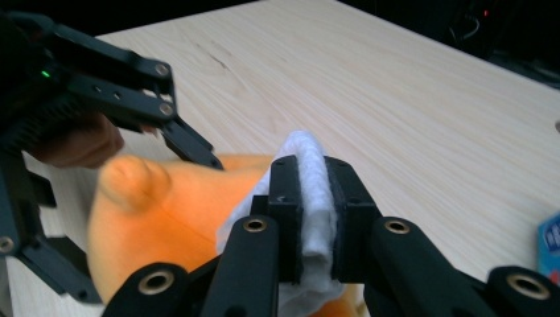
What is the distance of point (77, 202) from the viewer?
23.5 cm

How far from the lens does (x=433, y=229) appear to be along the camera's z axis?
0.229m

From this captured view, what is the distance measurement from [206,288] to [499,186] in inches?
11.69

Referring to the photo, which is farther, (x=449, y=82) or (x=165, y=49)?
(x=165, y=49)

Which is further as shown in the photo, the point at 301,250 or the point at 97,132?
the point at 97,132

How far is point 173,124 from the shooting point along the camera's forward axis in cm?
14.2

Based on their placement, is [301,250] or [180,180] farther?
[180,180]

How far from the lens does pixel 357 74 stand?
1.298 feet

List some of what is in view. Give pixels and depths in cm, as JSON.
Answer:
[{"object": "wipe", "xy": [311, 198], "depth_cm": 8.5}]

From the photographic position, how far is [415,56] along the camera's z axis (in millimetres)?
444

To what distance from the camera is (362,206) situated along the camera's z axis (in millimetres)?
73

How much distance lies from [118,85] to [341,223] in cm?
13.8

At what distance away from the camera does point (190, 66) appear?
1.295 feet

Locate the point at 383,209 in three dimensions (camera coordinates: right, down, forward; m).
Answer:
(0.087, 0.043, 0.241)

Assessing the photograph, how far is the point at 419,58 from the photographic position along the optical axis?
17.21 inches

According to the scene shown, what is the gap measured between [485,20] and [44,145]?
1.886m

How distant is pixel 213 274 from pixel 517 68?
2045 millimetres

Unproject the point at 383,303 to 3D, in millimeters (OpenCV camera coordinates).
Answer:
(23, 32, 64)
